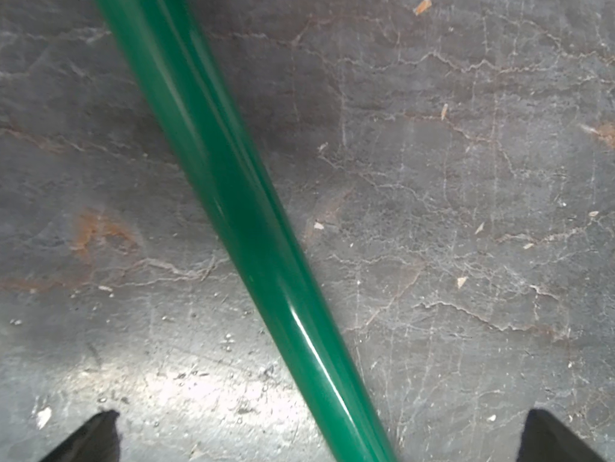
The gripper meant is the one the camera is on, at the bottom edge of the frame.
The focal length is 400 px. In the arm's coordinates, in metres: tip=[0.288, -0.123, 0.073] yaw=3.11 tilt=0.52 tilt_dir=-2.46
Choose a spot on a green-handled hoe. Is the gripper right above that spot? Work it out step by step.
Green-handled hoe: at (212, 143)
Spot straight below the gripper: (252, 335)
Gap right in the picture ~ -0.016 m
Gap up in the picture ~ 0.067 m
Picture right, in the arm's axes = (cos(yaw), sin(yaw)) = (cos(3.11), sin(3.11)) = (-1.000, 0.032)
Picture up, in the arm's axes = (-sin(yaw), cos(yaw)) = (-0.032, -1.000)
Move = gap right * picture right + gap up * picture up = -0.016 * (-1.000, 0.032) + 0.067 * (-0.032, -1.000) = (0.014, -0.068) m
Target = tip + move = (0.288, -0.123) + (0.014, -0.068) = (0.302, -0.191) m
Length of the move = sqrt(0.014**2 + (-0.068)**2) = 0.069 m
Lined up (within 0.02 m)? 0.069 >= 0.02, so no
